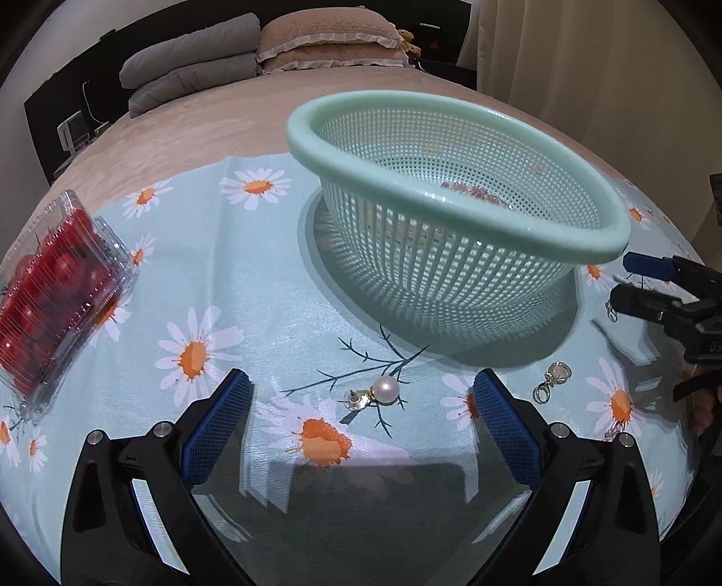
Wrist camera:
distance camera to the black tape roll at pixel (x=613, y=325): not in view
